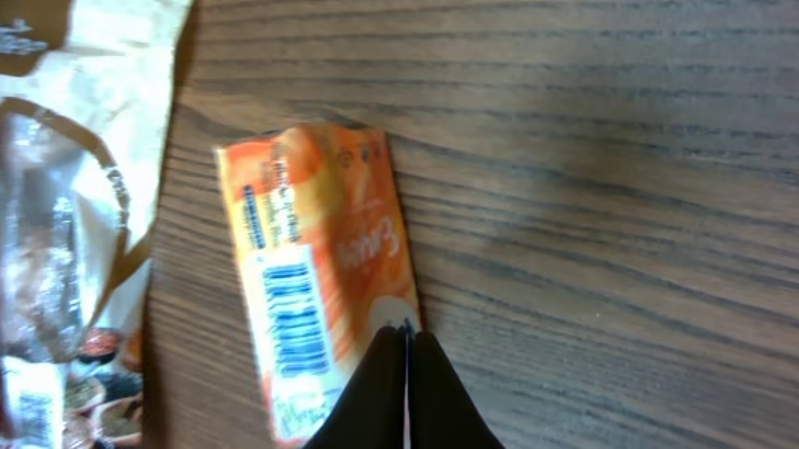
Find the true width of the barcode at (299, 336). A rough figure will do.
approx. 13 mm
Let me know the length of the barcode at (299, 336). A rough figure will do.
approx. 26 mm
